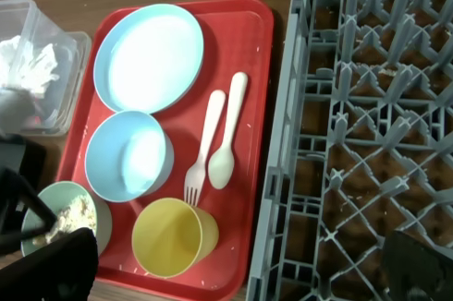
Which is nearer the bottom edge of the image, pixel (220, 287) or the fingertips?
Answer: Pixel (220, 287)
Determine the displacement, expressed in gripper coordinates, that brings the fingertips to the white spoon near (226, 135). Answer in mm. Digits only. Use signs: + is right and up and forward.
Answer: [-18, -92, 282]
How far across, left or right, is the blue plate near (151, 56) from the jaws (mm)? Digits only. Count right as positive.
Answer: -140
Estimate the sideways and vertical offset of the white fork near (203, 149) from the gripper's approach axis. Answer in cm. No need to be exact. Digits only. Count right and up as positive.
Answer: [-5, -11]
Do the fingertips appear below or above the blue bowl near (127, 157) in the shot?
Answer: Below
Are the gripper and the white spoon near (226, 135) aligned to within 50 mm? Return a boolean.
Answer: False
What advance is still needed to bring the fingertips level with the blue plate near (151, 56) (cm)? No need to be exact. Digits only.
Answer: 40
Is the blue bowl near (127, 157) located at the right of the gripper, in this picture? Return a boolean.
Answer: False
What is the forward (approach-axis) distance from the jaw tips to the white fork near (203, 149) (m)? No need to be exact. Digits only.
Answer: 0.28
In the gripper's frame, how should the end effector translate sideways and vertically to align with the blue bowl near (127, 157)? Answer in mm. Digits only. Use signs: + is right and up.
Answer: [-160, -134]
